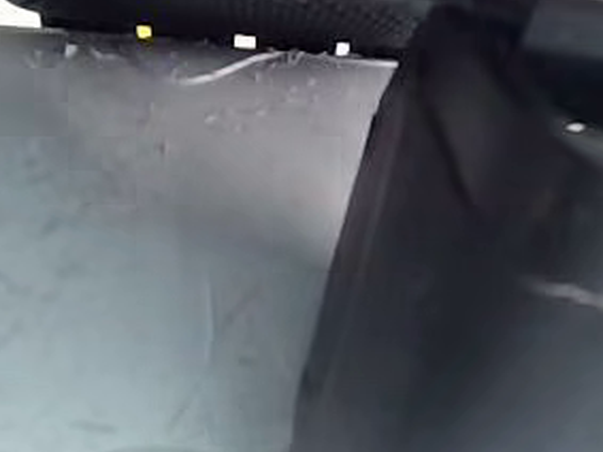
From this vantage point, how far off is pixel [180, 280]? around 7.9 cm
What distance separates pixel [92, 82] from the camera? around 8.1 cm
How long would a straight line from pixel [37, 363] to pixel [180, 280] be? around 1.9 cm
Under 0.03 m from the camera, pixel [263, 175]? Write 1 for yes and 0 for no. 0
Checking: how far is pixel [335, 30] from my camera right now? around 8.5 cm
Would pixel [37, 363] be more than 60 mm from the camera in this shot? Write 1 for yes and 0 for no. 1
